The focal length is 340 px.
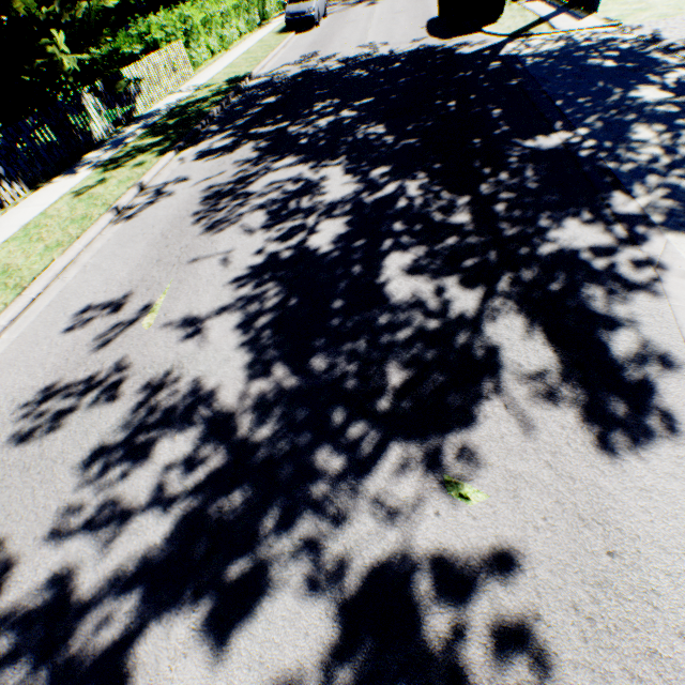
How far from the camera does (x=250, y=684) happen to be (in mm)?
2166

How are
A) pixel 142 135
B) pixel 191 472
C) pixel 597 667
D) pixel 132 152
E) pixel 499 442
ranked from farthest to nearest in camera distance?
pixel 142 135, pixel 132 152, pixel 191 472, pixel 499 442, pixel 597 667

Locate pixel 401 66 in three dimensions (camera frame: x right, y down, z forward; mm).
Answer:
(1951, -9053, 11250)

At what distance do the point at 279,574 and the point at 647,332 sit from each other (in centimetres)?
398

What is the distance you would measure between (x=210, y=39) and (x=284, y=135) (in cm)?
1526

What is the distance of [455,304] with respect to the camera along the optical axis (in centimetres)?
400

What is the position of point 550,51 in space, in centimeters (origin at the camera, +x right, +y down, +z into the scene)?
(587, -820, 966)

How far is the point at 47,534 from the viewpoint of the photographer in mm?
2988

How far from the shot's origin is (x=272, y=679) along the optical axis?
85.4 inches

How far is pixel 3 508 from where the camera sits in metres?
3.21

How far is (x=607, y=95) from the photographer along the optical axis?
7043 mm

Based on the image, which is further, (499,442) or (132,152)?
(132,152)

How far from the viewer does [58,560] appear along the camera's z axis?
2.83 m

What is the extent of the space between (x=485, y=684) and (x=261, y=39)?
88.6ft

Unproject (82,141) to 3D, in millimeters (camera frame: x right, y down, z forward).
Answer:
(-7839, -6061, 10344)

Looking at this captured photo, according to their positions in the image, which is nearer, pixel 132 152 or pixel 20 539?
pixel 20 539

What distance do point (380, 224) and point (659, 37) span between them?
10732 mm

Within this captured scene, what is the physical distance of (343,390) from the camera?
3494 millimetres

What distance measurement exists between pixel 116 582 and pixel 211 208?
610 cm

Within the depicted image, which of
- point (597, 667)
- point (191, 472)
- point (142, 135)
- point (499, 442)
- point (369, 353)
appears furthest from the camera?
point (142, 135)

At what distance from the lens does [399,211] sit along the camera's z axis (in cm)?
552

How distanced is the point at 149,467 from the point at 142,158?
8.99 m

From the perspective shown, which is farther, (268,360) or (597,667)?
(268,360)
